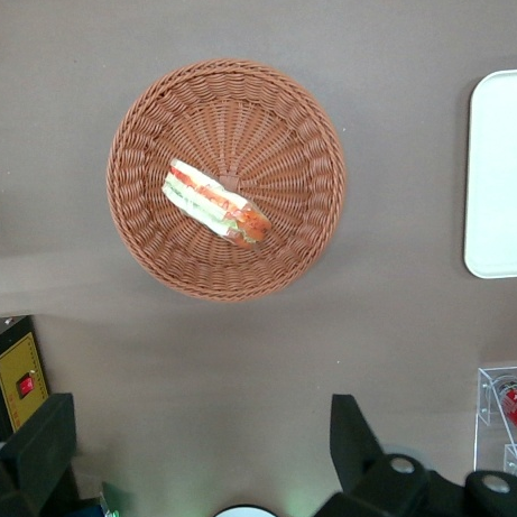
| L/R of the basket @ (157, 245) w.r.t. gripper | Left. |
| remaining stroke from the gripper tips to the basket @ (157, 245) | 42 cm. |
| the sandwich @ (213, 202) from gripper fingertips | 34 cm. |
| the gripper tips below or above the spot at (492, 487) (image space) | Above. |
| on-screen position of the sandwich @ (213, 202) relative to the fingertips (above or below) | Above. |
